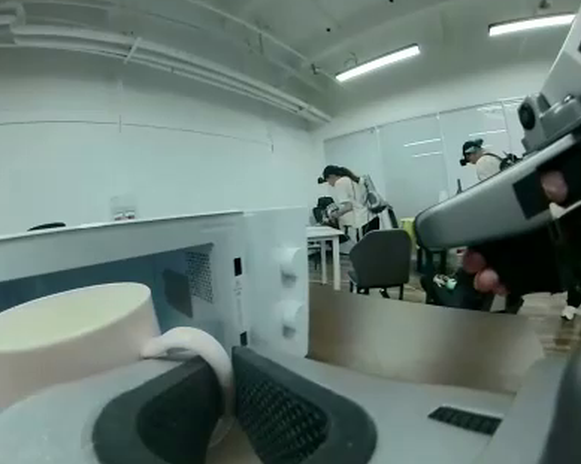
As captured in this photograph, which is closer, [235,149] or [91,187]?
[91,187]

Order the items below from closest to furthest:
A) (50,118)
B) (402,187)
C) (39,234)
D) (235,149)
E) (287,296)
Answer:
(39,234) < (287,296) < (50,118) < (235,149) < (402,187)

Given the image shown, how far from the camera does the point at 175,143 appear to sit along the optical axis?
90.87 inches

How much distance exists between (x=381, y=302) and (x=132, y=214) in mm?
2130

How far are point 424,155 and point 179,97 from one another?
383.2 cm

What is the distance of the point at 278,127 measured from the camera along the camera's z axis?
12.767ft

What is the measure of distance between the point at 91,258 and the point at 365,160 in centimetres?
461.3

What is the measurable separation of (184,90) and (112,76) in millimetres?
926

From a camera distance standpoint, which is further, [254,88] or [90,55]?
[254,88]

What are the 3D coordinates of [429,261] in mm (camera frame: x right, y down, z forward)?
(863, 175, 1365)

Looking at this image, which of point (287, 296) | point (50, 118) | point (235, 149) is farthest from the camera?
point (235, 149)

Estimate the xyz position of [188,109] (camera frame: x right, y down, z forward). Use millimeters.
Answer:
(-1212, -1597, 2465)

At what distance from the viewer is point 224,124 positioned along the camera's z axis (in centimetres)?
292.7

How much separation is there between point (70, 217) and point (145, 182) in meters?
0.850

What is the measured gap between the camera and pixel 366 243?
1567 millimetres

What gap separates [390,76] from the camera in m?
3.658

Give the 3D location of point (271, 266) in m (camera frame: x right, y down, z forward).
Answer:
(-0.023, 0.043, 0.281)

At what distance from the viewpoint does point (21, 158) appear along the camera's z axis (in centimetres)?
101.8

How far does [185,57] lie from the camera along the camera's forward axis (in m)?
1.847

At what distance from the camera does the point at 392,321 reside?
1.609 feet

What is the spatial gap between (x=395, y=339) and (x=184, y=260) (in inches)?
16.29

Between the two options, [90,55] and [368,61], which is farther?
[368,61]

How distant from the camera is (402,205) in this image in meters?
3.967
